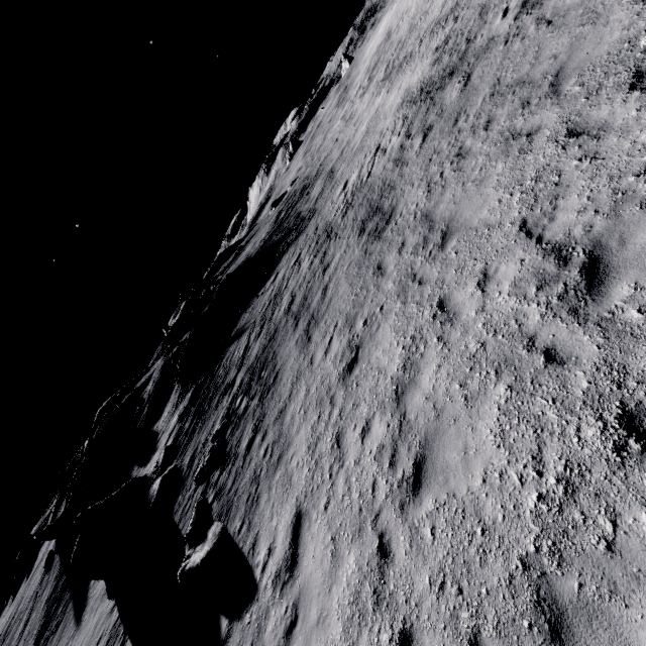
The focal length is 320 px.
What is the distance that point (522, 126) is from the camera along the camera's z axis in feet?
25.8

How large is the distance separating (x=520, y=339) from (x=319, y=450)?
5.67 meters

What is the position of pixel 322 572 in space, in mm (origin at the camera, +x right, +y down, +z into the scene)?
(-10, 4970, 6426)

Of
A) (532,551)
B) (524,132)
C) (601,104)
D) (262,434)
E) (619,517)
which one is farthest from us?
(262,434)

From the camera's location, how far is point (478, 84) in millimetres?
11109

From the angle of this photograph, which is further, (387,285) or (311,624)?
(387,285)

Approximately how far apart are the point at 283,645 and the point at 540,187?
10.4m

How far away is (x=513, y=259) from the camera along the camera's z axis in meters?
6.12

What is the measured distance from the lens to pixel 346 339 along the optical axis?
10.3 meters

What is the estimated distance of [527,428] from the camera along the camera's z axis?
4453 mm

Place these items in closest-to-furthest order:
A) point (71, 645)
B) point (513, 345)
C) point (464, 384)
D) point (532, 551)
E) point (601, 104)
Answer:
point (532, 551), point (513, 345), point (464, 384), point (601, 104), point (71, 645)

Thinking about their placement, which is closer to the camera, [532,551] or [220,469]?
[532,551]

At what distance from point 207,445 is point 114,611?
833cm

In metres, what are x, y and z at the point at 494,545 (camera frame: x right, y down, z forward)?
(2.18, 2.84, 4.12)

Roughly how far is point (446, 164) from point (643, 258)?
7436 millimetres

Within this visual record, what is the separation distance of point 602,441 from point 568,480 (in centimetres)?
59

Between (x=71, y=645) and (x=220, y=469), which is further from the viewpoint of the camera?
(x=71, y=645)

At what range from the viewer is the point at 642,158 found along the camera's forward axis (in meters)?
4.90

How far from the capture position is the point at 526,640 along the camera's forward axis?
11.3 ft

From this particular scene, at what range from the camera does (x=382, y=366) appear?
8.04 m

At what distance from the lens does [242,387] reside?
16.9 m

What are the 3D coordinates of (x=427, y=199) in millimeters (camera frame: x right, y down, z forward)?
(3338, -3951, 10320)

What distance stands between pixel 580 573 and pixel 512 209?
6.21 metres
